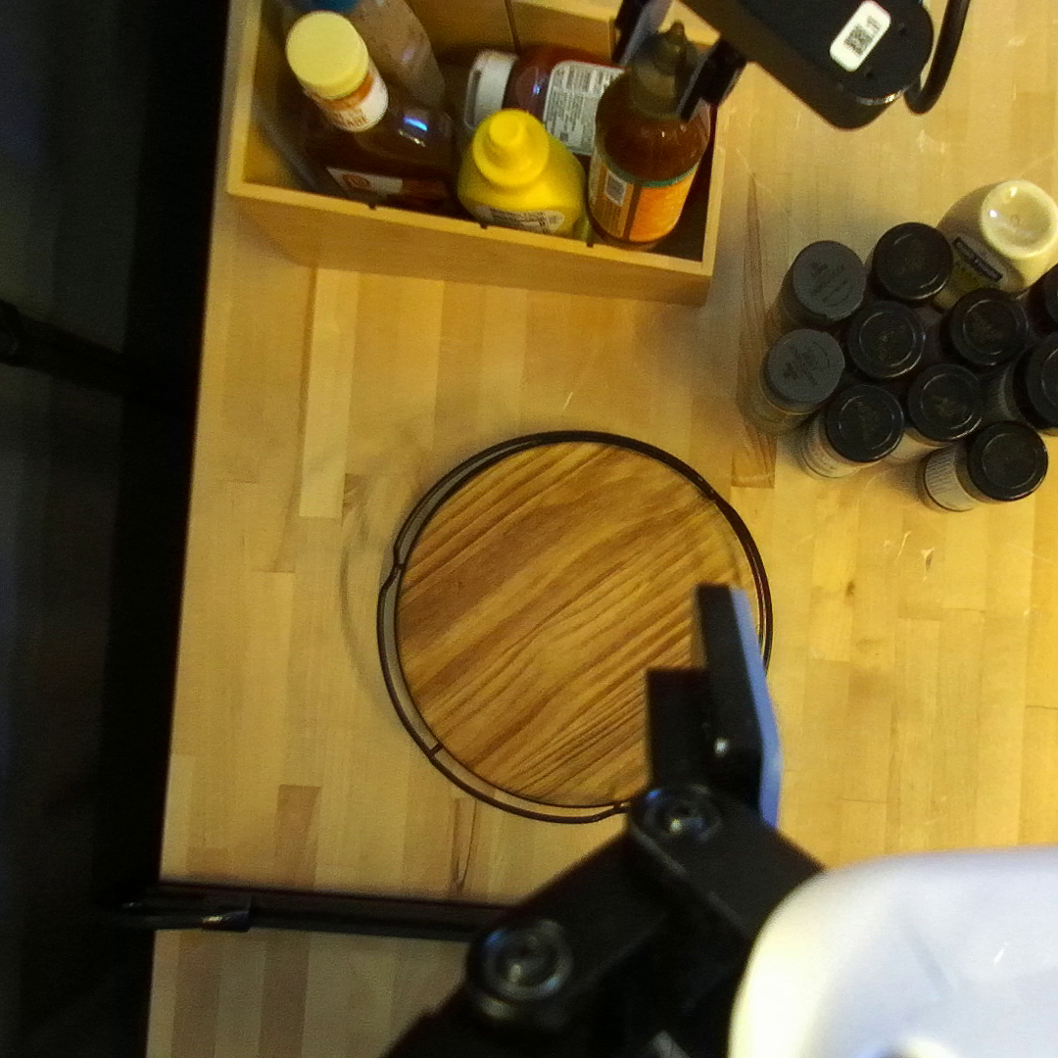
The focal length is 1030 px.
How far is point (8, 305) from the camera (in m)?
0.731
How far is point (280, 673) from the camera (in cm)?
67.5
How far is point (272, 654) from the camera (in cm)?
67.5
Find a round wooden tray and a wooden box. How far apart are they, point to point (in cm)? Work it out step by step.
Round wooden tray: at (559, 545), depth ≈ 64.8 cm
Wooden box: at (337, 233), depth ≈ 60.7 cm
Difference in the image plane ≈ 22.5 cm
Depth difference = 64.8 - 60.7 = 4.1 cm
Distance = sqrt(difference in the image plane^2 + depth difference^2) = sqrt(22.5^2 + 4.1^2) = 22.9 cm
